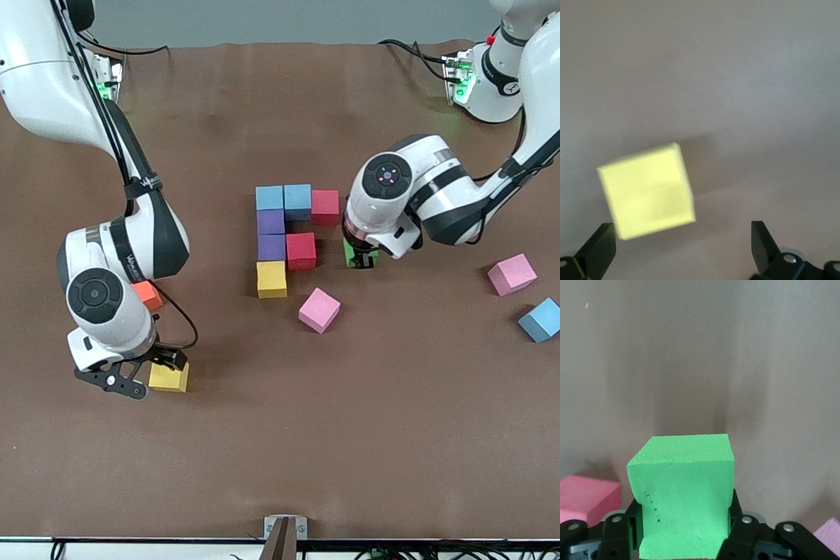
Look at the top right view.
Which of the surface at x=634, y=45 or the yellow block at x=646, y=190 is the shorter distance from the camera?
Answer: yellow block at x=646, y=190
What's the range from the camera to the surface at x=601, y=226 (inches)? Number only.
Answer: 5.5
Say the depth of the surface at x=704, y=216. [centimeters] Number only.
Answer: 24.8
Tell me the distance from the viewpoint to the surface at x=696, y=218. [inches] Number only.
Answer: 9.8
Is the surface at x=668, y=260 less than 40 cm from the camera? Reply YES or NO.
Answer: YES.
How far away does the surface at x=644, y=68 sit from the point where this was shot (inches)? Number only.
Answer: 9.3
